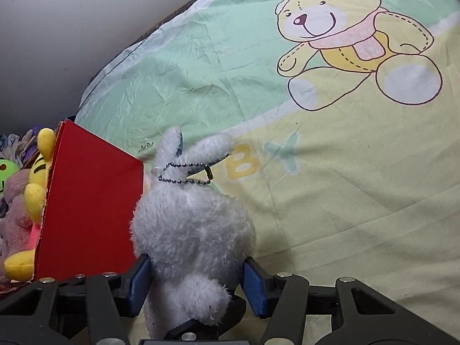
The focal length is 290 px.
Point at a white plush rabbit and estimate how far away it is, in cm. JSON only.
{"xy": [192, 234], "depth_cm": 13.0}
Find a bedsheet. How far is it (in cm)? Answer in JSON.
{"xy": [352, 180], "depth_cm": 20.7}
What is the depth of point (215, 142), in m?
0.153
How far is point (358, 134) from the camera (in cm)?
21.5
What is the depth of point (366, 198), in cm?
19.5
